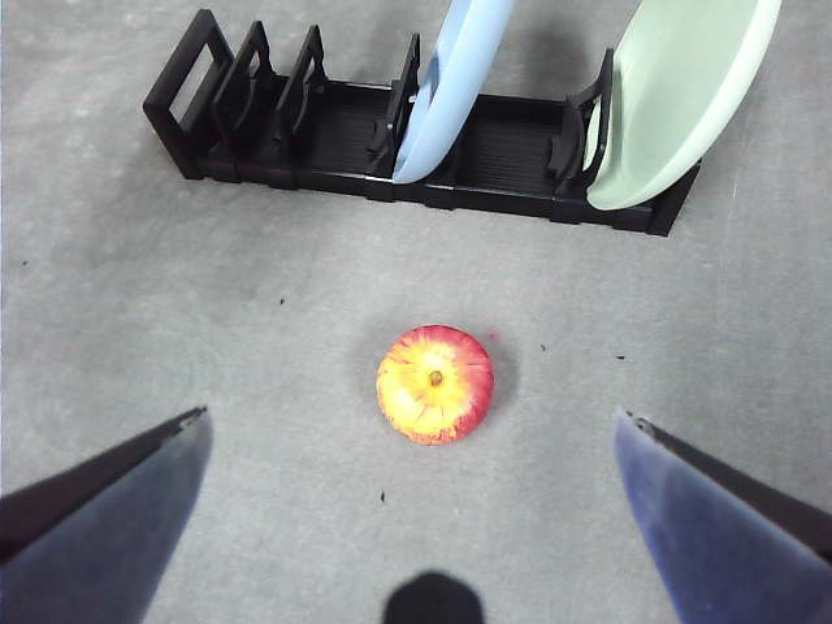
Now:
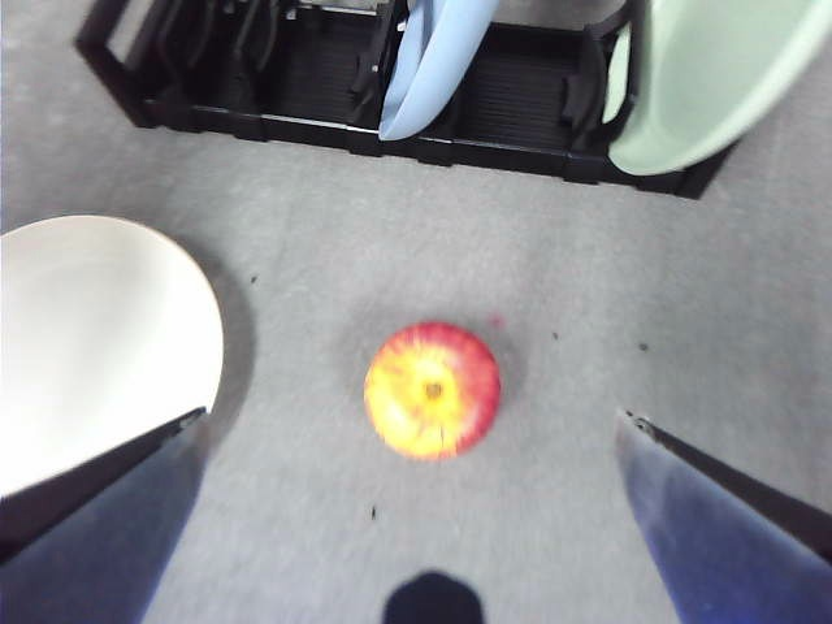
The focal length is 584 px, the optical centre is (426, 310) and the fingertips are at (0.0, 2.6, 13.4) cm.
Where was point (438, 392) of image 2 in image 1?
[439, 378]
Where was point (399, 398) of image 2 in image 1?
[406, 384]
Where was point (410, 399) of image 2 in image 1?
[415, 385]
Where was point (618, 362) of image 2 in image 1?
[598, 369]
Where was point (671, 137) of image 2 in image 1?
[637, 180]
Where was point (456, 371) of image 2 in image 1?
[455, 361]
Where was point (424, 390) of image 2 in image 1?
[427, 377]
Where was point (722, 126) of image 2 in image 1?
[672, 163]
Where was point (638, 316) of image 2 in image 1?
[616, 332]
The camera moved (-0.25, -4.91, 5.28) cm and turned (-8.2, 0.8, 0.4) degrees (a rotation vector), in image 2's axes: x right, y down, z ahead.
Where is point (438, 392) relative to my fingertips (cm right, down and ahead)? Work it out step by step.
In image 1: (439, 378)
Lens distortion: small
Without the rotation = (439, 378) rotated by (8.2, -0.8, -0.4) degrees = (431, 294)
Shift in y = 294 − 392 = -98 px
Pixels from centre = 294 − 310 = -16 px
Depth = (focal length × move down − pixels from centre × move ahead) / shift = (584 × (-4.91) − (-16) × 5.28) / (-98) = (-2867.44 − (-84.48)) / (-98) = -2782.96 / (-98) = 28.4 cm
Right of the camera = (x − centre x) × depth / focal length = (438 − 426) × 28.4 / 584 = 0.6 cm
Down from the camera = (y − centre y) × depth / focal length = (392 − 310) × 28.4 / 584 = 4.0 cm
From the fingertips = (right, down, depth) − fingertips = (0.6, 4.0, 28.4) − (0.0, 2.6, 13.4) = (0.6, 1.4, 15.0) cm
Between the fingers? no
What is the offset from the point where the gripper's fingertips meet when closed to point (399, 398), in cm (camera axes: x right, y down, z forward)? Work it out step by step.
In image 1: (406, 384)
Lens distortion: small
Without the rotation = (406, 384) rotated by (8.2, -0.8, -0.4) degrees = (398, 300)
Shift in y = 300 − 398 = -98 px
Pixels from centre = 300 − 310 = -10 px
Depth = (focal length × move down − pixels from centre × move ahead) / shift = (584 × (-4.91) − (-10) × 5.28) / (-98) = (-2867.44 − (-52.8)) / (-98) = -2814.64 / (-98) = 28.7 cm
Right of the camera = (x − centre x) × depth / focal length = (399 − 426) × 28.7 / 584 = -1.3 cm
Down from the camera = (y − centre y) × depth / focal length = (398 − 310) × 28.7 / 584 = 4.3 cm
From the fingertips = (right, down, depth) − fingertips = (-1.3, 4.3, 28.7) − (0.0, 2.6, 13.4) = (-1.3, 1.7, 15.3) cm
Between the fingers? no
